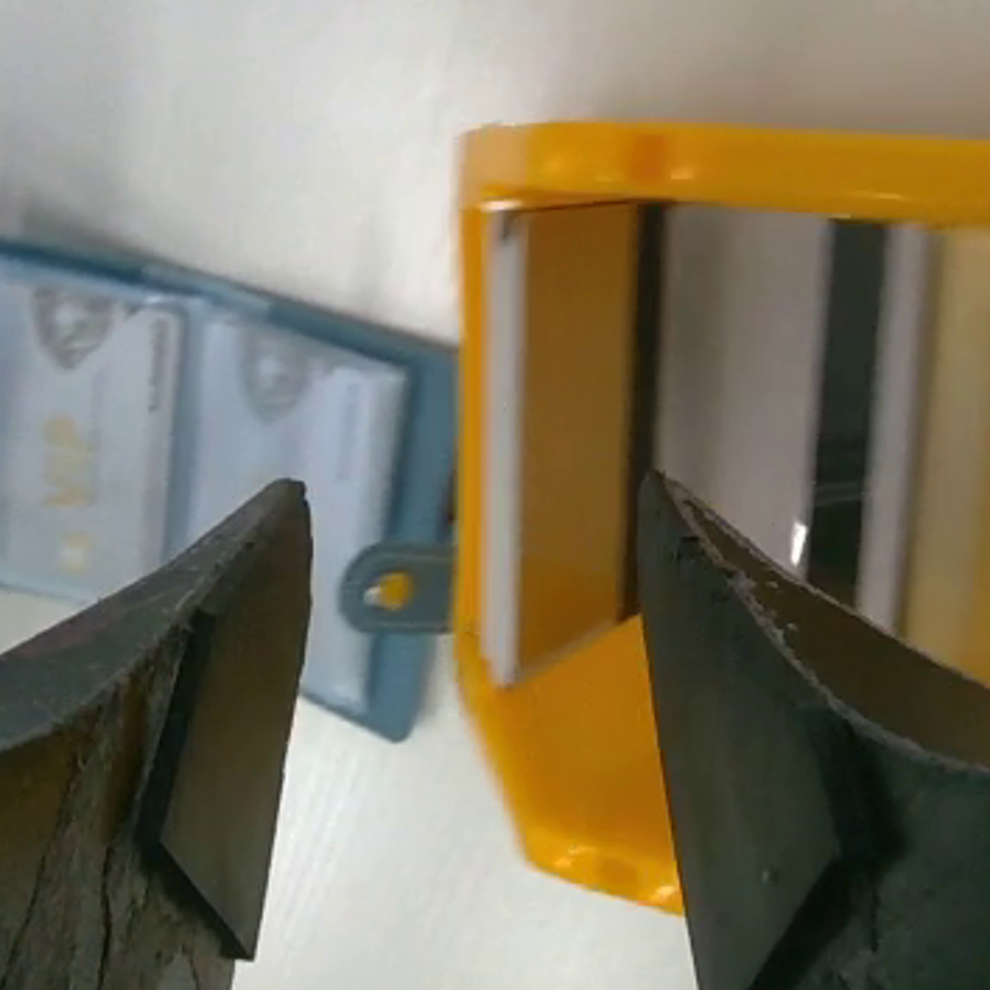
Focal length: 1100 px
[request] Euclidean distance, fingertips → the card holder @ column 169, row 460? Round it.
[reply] 17 centimeters
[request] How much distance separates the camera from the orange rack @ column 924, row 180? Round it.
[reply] 14 centimeters
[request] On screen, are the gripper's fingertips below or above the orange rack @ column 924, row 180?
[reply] below
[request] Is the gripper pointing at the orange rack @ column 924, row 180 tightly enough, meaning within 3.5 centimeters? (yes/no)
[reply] no
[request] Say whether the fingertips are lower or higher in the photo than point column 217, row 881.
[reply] higher
